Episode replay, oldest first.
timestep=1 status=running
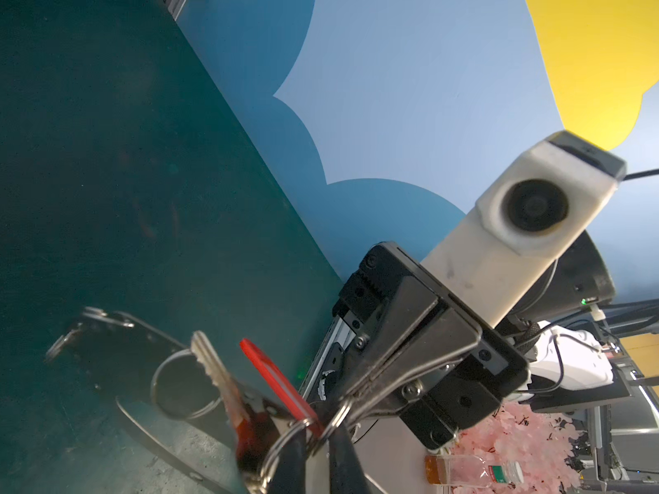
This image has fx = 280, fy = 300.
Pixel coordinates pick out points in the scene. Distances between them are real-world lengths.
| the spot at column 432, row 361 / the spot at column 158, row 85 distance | 57.5 centimetres |
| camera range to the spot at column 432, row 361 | 12.6 centimetres |
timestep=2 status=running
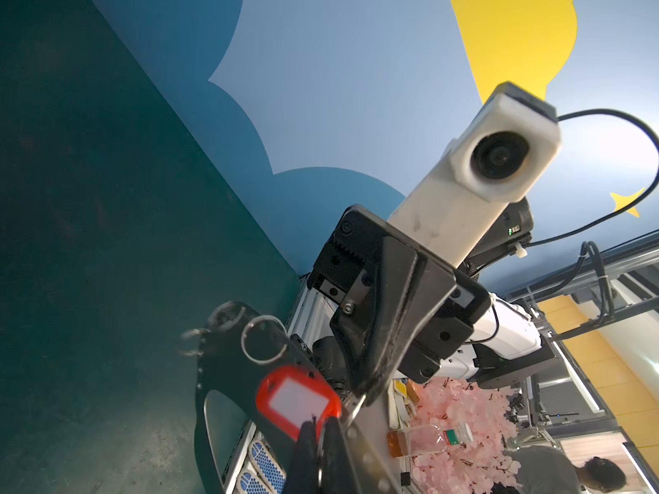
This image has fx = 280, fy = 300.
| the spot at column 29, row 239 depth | 27.6 centimetres |
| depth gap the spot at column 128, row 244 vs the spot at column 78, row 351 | 9.6 centimetres |
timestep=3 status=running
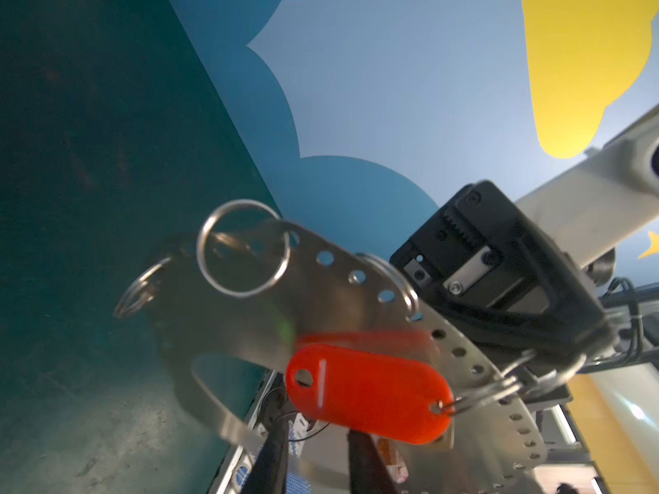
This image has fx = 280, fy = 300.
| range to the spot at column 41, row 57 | 28.6 centimetres |
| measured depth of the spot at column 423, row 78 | 52.6 centimetres |
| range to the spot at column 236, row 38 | 54.2 centimetres |
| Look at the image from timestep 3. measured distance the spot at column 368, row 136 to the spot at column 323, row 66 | 14.2 centimetres |
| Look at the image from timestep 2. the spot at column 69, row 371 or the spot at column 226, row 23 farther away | The spot at column 226, row 23 |
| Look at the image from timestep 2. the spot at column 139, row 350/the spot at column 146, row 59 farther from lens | The spot at column 146, row 59 |
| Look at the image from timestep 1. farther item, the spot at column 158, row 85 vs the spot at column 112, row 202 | The spot at column 158, row 85 |
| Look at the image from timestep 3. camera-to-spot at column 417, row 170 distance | 59.3 centimetres |
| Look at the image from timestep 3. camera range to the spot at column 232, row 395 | 35.9 centimetres |
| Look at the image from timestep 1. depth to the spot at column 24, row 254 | 25.6 centimetres |
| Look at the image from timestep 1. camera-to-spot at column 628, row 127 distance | 48.8 centimetres |
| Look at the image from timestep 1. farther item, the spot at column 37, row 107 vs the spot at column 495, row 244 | The spot at column 37, row 107 |
